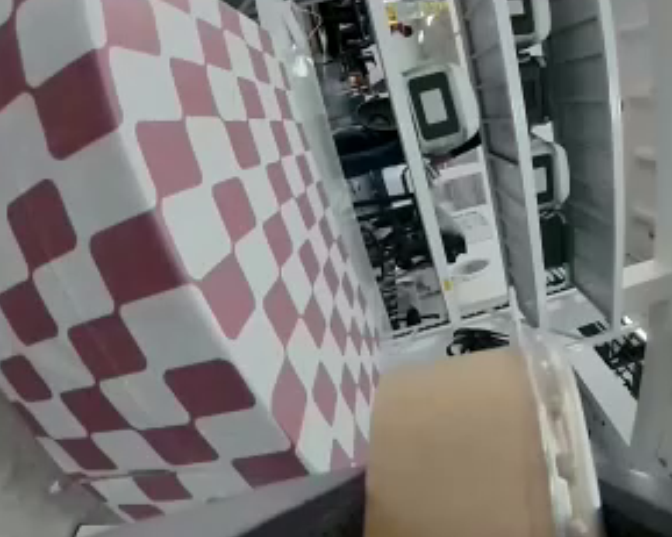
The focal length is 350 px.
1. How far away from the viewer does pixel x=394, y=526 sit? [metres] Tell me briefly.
Roughly 0.08 m from the viewpoint.
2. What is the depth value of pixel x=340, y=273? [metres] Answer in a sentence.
It's roughly 0.91 m from the lens.
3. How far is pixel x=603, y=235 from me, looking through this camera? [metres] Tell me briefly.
About 1.58 m.
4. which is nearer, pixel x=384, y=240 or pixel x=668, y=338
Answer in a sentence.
Pixel x=668, y=338 is closest.
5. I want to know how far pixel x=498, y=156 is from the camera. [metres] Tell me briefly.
1.75 m.
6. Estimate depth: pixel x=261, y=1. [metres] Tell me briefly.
Maybe 1.26 m.
